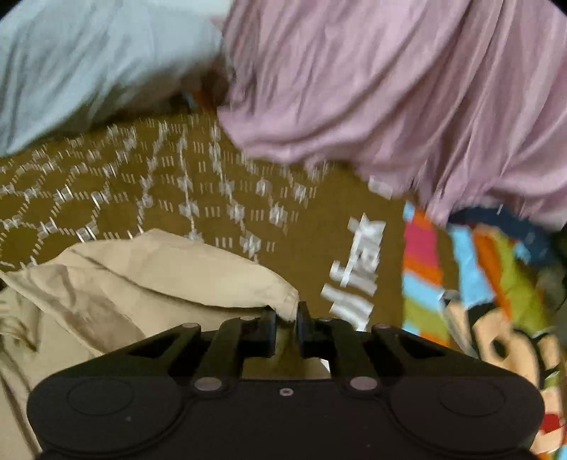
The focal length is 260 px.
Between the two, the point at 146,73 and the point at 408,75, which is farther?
the point at 408,75

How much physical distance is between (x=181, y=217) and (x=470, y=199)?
2.993 feet

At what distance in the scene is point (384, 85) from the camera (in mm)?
621

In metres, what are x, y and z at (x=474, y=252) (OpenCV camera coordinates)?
(0.485, 0.022, 0.561)

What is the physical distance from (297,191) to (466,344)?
419mm

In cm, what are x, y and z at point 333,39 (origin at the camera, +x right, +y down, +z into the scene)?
(12.6, -55.1, 55.1)

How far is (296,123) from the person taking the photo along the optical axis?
63.3 cm

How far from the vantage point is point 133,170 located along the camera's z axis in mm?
398

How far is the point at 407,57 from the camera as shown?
1.873 ft

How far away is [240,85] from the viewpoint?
886 mm

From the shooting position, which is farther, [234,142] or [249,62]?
[249,62]

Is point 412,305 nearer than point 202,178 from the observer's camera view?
Yes

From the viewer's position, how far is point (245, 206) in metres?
0.42

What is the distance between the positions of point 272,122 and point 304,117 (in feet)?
0.27

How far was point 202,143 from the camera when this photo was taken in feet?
1.77

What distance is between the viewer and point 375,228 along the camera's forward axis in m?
0.51

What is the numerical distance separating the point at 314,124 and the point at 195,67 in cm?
37.4

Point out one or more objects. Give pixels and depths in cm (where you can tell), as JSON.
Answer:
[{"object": "colourful cartoon blanket", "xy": [489, 300], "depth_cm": 41.8}, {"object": "beige garment", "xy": [159, 280]}]
